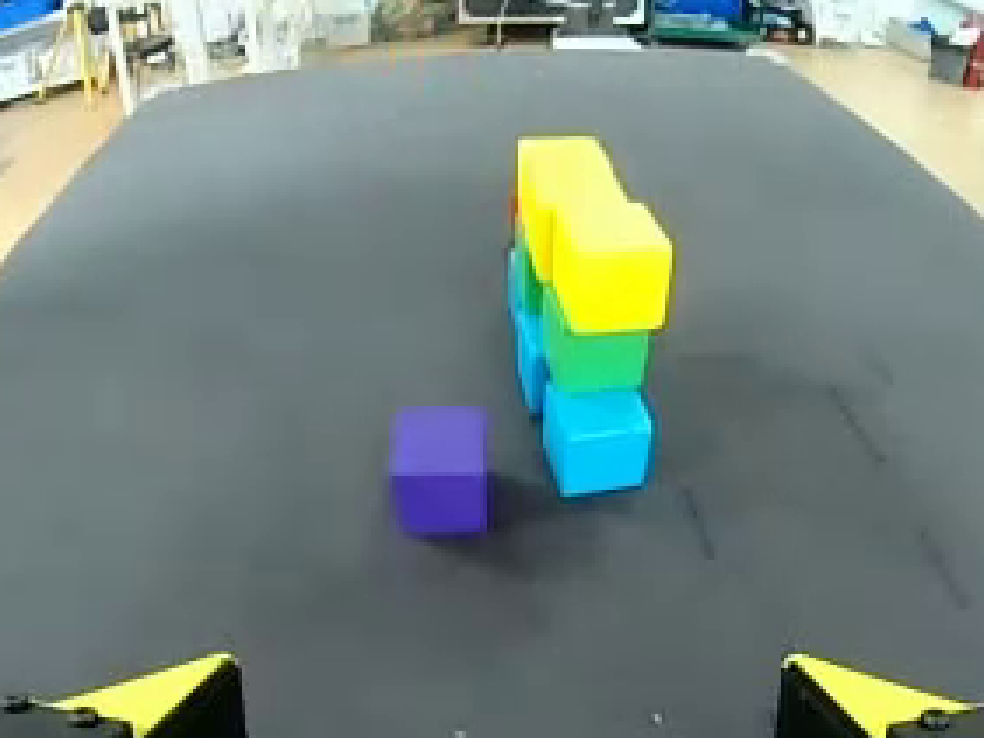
Input: Which side of the yellow cube at pixel <611, 250>, left or right as the camera sees it, would you poke so that it slides farther from the purple cube at pixel <439, 442>?
Options: left | right
Output: left
Input: Cropping away the upper part of the picture bit by bit, which of the purple cube at pixel <439, 442> or the yellow cube at pixel <611, 250> is the last to remain?
Options: the yellow cube | the purple cube
Output: the purple cube
Input: Which way would a fan aimed from the purple cube at pixel <439, 442> at the yellow cube at pixel <611, 250> push the air, right or left as seen by the camera?
Options: left | right
Output: right
